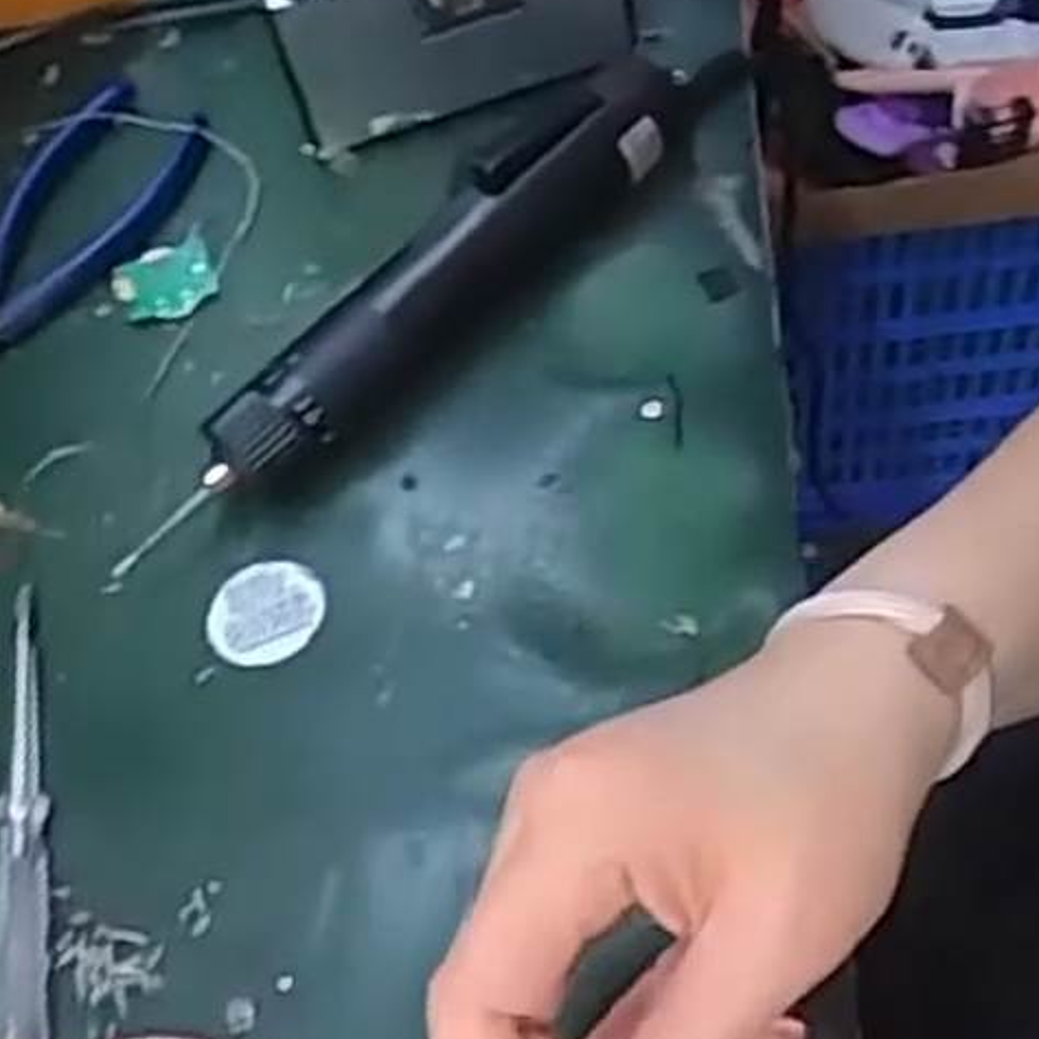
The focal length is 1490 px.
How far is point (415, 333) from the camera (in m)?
0.482
